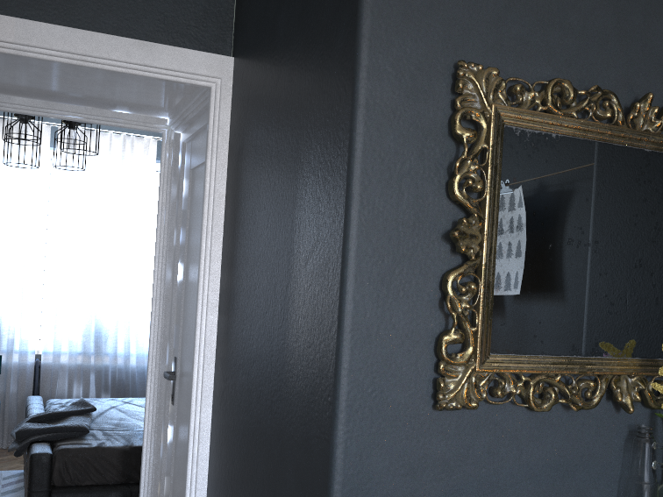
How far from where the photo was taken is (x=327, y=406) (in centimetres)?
166

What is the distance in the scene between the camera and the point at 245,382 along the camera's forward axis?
2.28 m

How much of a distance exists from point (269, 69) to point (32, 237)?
16.5ft

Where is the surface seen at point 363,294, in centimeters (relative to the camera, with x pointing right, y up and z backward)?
(7, -10, -165)

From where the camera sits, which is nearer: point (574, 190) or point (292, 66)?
point (574, 190)

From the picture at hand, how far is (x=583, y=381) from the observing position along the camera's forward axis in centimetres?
181

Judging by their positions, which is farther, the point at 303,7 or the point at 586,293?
the point at 303,7

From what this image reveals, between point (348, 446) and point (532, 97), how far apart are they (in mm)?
890

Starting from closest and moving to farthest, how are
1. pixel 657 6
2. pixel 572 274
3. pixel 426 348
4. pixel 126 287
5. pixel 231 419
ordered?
pixel 426 348 < pixel 572 274 < pixel 657 6 < pixel 231 419 < pixel 126 287

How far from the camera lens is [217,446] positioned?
2530mm

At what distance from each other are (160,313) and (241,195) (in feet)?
4.07

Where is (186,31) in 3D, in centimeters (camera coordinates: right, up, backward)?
(-49, 73, -268)

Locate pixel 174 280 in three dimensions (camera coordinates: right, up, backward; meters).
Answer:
(-0.69, -0.14, -3.48)

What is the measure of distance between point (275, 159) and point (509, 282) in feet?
2.48

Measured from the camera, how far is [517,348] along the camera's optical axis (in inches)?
69.4

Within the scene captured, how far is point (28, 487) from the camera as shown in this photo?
4068 mm

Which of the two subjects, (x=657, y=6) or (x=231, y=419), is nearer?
(x=657, y=6)

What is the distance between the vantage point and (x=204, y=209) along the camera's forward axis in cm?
267

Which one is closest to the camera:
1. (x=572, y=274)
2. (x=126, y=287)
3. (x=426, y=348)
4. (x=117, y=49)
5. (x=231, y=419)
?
(x=426, y=348)

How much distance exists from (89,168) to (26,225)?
2.37ft

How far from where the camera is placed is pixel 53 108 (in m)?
3.38

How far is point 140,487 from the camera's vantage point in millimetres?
3492

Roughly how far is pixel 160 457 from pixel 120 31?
1.87m
